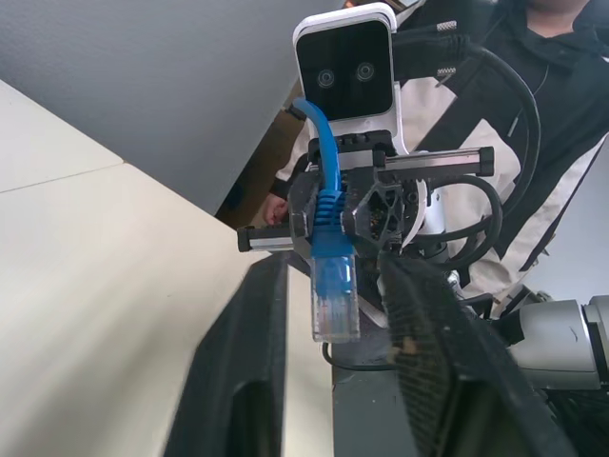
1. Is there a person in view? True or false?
True
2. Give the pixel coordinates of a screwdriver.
I'd need a view that shows the screwdriver, and this one doesn't.
